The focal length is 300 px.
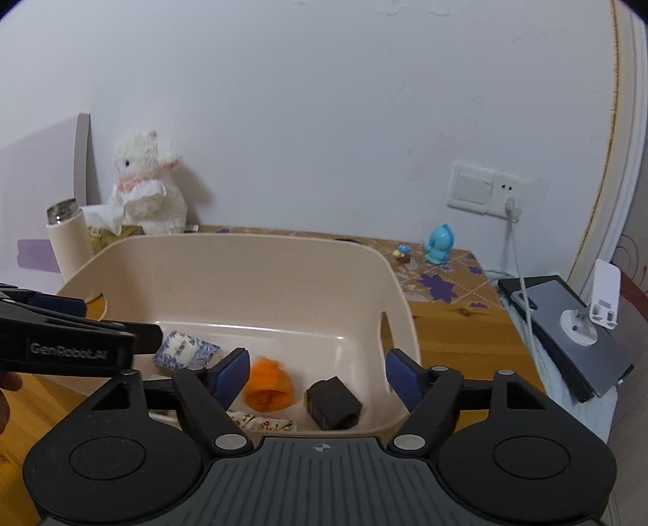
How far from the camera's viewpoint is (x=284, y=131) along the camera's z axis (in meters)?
0.483

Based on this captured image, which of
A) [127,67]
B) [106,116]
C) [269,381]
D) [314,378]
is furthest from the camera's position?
[106,116]

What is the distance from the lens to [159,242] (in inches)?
11.42

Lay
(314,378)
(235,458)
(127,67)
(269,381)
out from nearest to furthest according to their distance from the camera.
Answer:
(235,458)
(269,381)
(314,378)
(127,67)

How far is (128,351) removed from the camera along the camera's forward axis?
11.5 centimetres

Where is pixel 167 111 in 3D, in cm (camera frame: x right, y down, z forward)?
(-30.3, -33.4, 46.1)

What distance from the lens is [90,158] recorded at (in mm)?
509

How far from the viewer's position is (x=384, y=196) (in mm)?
537

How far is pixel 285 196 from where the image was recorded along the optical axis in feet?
1.813

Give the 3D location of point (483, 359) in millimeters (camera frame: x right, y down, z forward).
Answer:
(195, 93, 326)

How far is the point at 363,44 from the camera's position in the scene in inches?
15.06

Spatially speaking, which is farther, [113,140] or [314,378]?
[113,140]

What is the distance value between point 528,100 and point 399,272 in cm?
42.5

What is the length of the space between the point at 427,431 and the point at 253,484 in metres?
0.040

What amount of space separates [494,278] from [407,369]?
0.572 meters

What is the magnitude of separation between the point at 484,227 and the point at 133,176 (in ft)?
2.219

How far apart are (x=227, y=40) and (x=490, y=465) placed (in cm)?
61.1

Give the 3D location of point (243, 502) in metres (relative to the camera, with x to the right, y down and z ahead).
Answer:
(-0.014, 0.037, 0.040)

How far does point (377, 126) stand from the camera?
1.529 ft

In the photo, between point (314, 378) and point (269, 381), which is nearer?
point (269, 381)

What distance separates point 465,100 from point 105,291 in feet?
1.986

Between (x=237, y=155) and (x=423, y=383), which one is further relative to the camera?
(x=237, y=155)

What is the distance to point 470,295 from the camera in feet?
1.437
